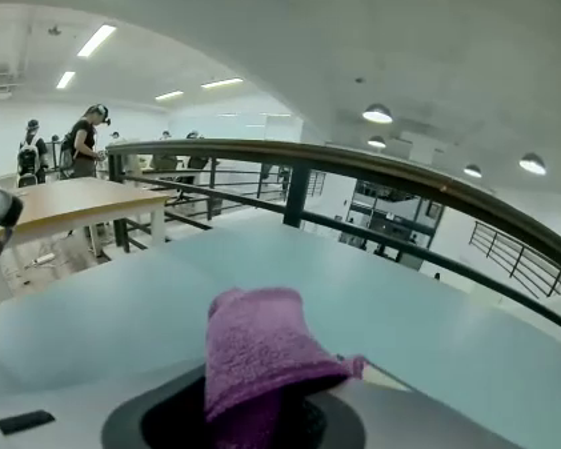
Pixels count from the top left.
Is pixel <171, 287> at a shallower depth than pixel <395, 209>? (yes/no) Yes
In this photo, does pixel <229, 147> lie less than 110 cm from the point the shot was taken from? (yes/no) Yes
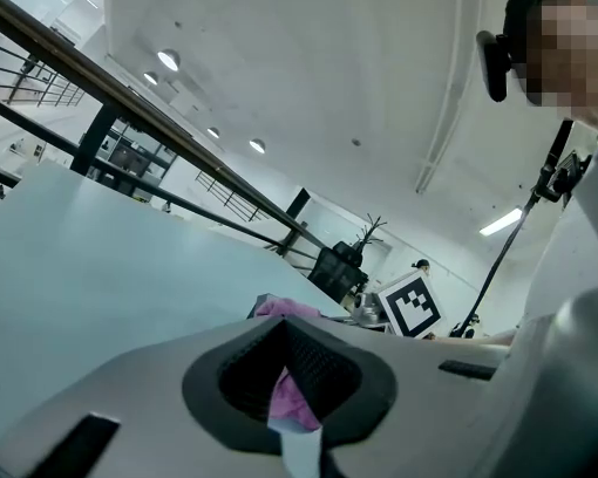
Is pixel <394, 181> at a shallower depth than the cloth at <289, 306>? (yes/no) No
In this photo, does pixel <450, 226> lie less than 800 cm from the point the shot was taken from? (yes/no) Yes
